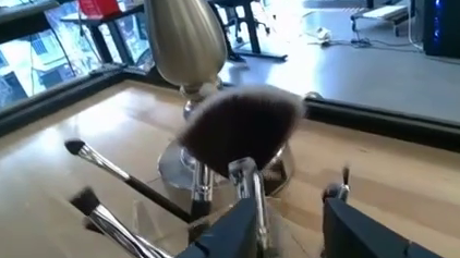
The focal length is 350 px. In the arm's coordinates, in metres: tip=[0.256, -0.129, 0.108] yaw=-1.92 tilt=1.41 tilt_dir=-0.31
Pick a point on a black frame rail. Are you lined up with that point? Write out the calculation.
Black frame rail: pixel (430, 133)
Going straight down, the gripper lands: below the image
Offset right in the image ≈ 0.120 m
Offset up in the image ≈ 0.202 m
Image right, in the arm's axes = (cos(yaw), sin(yaw)) = (cos(-1.92), sin(-1.92)) = (-0.342, -0.940)
Image up, in the arm's axes = (-sin(yaw), cos(yaw)) = (0.940, -0.342)
Move = offset right × image right + offset up × image up = 0.120 × (-0.342, -0.940) + 0.202 × (0.940, -0.342) = (0.149, -0.182) m
New position = tip + move = (0.256, -0.129) + (0.149, -0.182) = (0.405, -0.311) m
Distance to move = √(0.149² + (-0.182)²) = 0.235 m
Lined up (within 0.02 m)? 0.235 ≥ 0.02, so no
